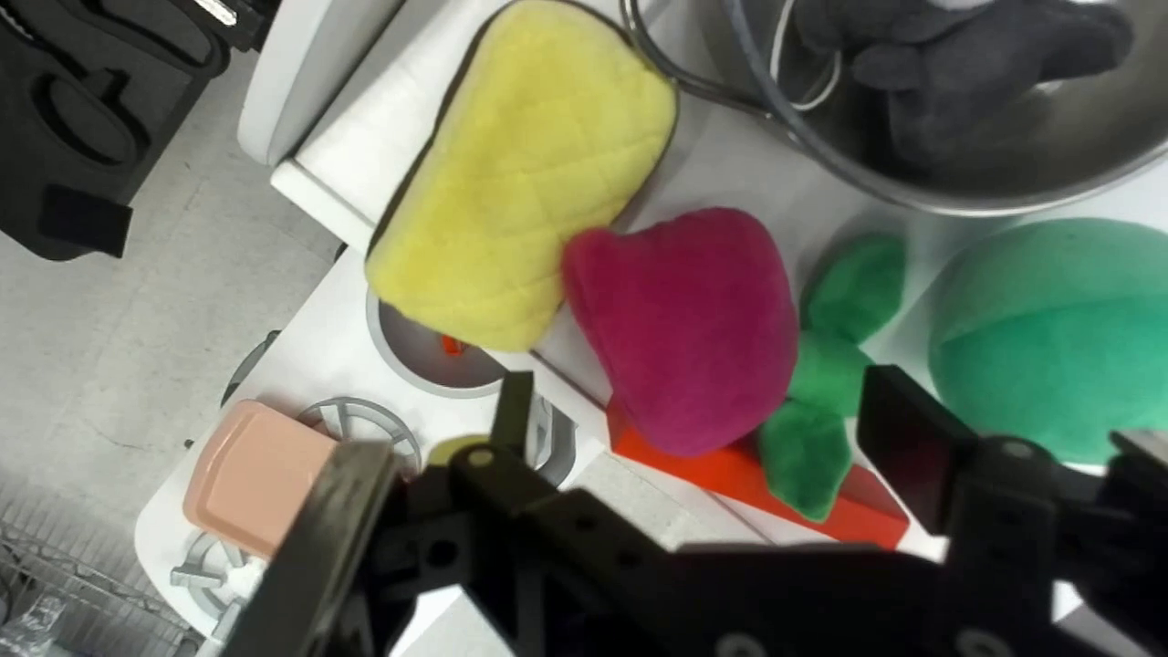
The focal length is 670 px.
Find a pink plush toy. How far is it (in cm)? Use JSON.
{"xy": [679, 290], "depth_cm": 14.7}
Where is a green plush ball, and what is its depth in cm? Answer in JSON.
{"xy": [1048, 340], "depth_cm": 15.3}
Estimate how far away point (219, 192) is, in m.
1.017
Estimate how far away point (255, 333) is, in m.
1.092
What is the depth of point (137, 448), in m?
1.152
